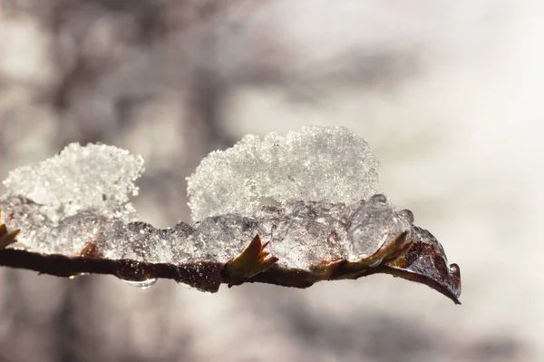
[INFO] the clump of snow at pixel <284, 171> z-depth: 13.2 centimeters
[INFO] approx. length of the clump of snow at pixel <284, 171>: 3.0 centimeters
